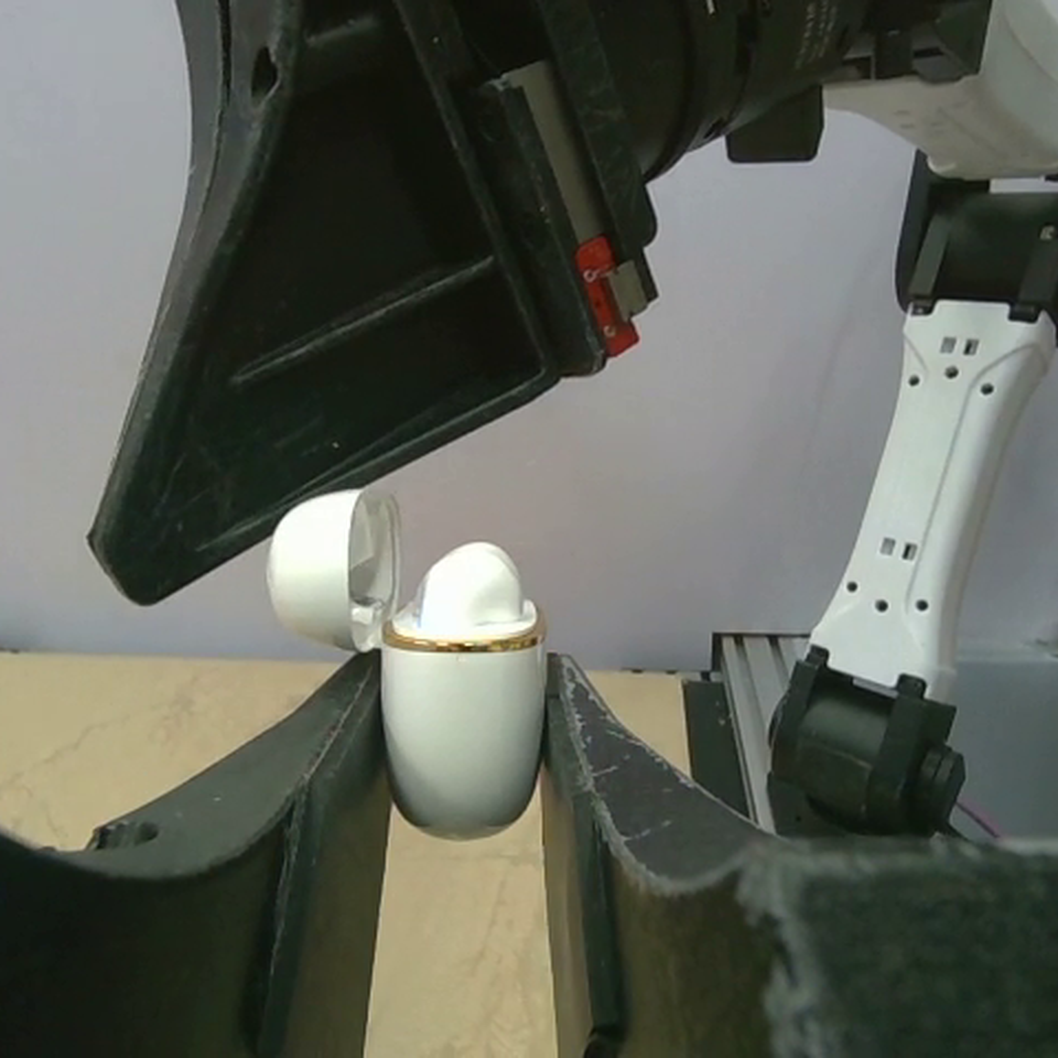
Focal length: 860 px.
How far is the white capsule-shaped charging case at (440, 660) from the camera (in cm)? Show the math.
Actual size: about 5.0 cm
Endpoints: (336, 495), (528, 801)
Size in the image = sqrt((528 - 336)^2 + (801 - 495)^2) = 361 px
Distance from the camera = focal length * actual size / size in the image = 860 * 5.0 / 361 = 11.9 cm
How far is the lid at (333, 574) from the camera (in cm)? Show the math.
Actual size: about 2.0 cm
Endpoints: (333, 494), (333, 644)
Size in the image = 644 - 494 = 150 px
Distance from the camera = focal length * actual size / size in the image = 860 * 2.0 / 150 = 11.5 cm
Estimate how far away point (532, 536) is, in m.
0.75
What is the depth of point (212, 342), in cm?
13.1
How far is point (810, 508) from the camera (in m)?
0.71
